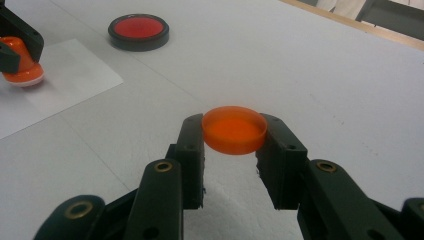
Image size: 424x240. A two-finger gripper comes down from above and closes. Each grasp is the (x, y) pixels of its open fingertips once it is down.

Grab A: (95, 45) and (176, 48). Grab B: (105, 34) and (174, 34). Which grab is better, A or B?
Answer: B

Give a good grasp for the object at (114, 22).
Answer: [[99, 37], [177, 32]]

